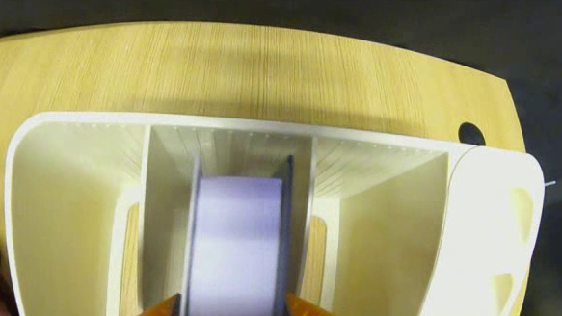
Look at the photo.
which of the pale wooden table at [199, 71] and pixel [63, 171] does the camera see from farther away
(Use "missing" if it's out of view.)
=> pale wooden table at [199, 71]
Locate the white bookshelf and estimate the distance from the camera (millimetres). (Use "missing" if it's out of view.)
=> [64, 220], 181 mm
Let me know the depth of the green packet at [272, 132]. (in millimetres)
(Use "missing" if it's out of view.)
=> missing
